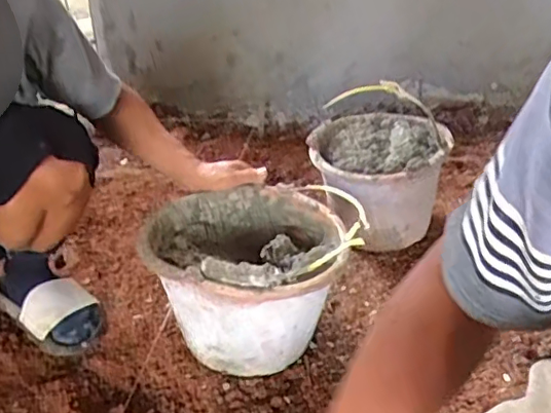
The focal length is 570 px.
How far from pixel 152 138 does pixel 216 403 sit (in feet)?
1.307

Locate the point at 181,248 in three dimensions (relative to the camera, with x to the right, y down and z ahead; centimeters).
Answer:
(-13.3, 5.9, 80.8)

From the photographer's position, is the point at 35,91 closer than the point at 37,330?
Yes

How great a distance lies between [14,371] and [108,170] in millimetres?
741

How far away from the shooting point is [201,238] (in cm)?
85.6

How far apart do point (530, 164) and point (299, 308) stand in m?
0.484

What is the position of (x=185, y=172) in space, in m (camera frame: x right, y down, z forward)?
(-0.142, -0.055, 0.907)

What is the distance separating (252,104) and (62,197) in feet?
3.513

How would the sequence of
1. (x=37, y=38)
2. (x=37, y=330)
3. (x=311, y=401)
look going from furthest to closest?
(x=37, y=330)
(x=311, y=401)
(x=37, y=38)

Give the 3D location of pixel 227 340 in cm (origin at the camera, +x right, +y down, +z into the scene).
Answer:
(-6.3, 17.7, 75.7)

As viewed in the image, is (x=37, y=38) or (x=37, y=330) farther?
(x=37, y=330)

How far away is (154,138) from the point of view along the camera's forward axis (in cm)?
87.4

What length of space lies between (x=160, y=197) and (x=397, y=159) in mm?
571

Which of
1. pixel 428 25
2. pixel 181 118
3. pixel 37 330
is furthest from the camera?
pixel 181 118

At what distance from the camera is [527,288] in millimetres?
321

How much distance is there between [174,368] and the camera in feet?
2.707

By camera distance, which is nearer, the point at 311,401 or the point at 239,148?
the point at 311,401

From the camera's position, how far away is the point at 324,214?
0.829 metres

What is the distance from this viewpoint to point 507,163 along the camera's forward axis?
30.5 cm

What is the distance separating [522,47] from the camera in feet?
5.116

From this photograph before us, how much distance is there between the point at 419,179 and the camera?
94.3cm

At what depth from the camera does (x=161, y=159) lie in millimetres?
905

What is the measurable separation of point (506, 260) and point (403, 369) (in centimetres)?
16.3
